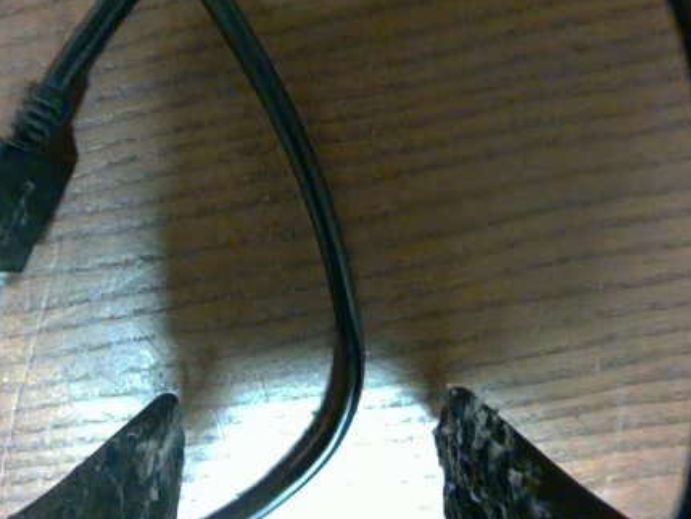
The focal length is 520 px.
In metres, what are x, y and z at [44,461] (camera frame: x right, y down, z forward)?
(-0.063, 0.042, 0.103)

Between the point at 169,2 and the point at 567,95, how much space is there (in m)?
0.069

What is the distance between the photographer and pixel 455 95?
0.091 metres

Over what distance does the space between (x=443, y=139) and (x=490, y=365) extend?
0.044 metres

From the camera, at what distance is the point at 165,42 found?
0.279 ft

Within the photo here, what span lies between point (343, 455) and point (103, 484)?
0.166ft

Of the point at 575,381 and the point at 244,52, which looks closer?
the point at 244,52

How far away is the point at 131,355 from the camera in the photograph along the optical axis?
9.9 cm

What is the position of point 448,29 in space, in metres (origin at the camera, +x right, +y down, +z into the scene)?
(0.017, -0.038, 0.088)

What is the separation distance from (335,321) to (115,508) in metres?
0.048

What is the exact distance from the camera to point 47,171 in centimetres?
8.7

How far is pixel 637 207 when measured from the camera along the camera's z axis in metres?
0.098

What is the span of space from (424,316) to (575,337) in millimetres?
30

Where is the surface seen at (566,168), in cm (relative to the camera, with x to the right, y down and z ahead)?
(3.8, -1.6, 9.5)

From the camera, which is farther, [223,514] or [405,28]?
[223,514]

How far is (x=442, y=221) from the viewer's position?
0.096m

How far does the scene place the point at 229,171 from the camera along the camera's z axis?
0.299 ft

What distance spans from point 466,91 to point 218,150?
44 millimetres

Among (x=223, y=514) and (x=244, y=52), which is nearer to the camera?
(x=244, y=52)

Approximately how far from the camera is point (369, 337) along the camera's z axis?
0.331 feet

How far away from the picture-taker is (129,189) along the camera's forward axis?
9.1 cm
